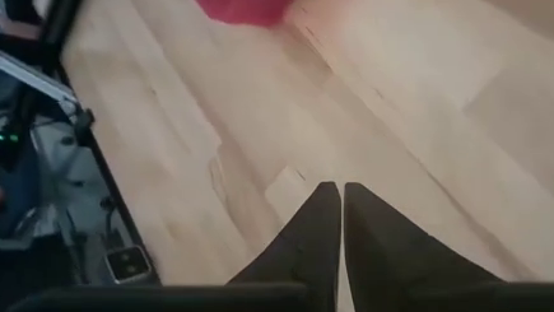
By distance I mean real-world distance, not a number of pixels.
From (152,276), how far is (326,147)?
0.949 feet

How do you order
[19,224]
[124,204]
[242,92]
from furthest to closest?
[19,224] > [124,204] > [242,92]

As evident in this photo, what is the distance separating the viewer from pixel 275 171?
0.39 m

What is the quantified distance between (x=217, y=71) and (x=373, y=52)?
0.19 m

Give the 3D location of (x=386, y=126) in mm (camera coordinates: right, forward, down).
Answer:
(85, 317, -23)

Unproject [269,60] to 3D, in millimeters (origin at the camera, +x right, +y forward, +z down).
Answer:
(-7, 399, -93)

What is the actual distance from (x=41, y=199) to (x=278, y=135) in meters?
2.43

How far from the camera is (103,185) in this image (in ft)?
2.02

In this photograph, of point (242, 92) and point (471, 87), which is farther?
point (242, 92)

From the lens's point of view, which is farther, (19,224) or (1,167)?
(19,224)

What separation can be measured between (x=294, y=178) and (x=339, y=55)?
11.7 cm

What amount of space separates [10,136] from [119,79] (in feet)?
1.23

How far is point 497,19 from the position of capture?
0.26 meters

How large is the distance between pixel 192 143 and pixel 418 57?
274 mm

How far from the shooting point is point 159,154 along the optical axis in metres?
0.52

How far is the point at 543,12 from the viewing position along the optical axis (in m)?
0.24

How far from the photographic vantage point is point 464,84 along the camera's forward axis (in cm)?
27.7

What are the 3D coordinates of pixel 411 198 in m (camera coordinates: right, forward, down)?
(0.100, 0.303, 0.031)

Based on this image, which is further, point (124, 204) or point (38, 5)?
point (38, 5)

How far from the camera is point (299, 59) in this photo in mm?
373

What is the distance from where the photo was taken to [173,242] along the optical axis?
1.633ft

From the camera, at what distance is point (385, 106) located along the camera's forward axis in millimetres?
317

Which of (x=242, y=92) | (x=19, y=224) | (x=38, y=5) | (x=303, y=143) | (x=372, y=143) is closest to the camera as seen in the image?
(x=372, y=143)
